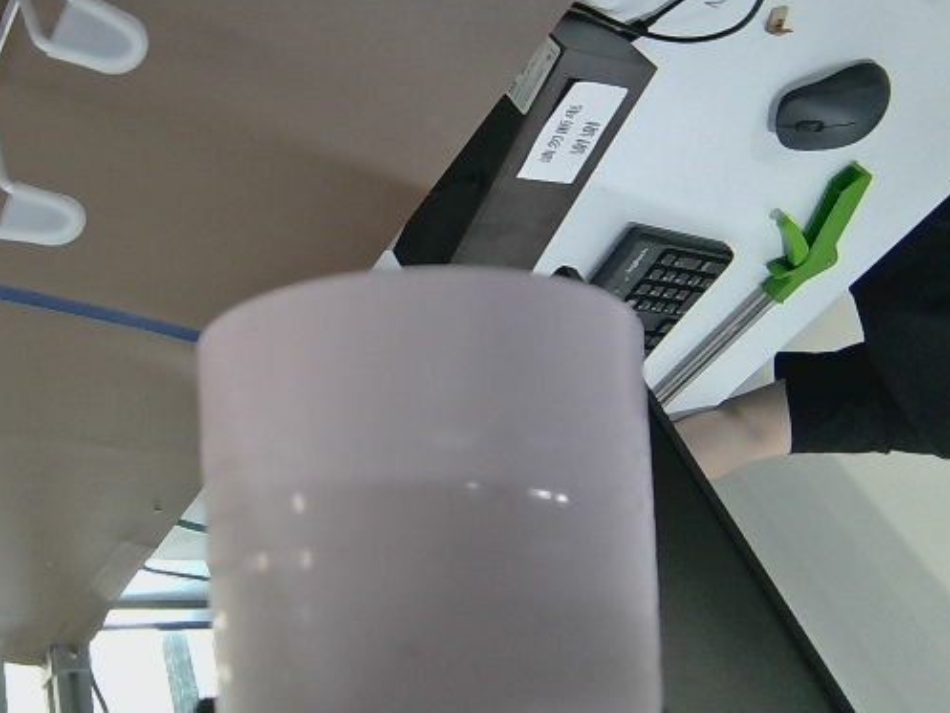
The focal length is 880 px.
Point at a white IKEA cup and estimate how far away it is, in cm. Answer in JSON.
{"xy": [429, 453], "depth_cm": 12.0}
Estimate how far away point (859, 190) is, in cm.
84.9
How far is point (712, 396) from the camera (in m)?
1.077
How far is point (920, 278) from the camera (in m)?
1.020
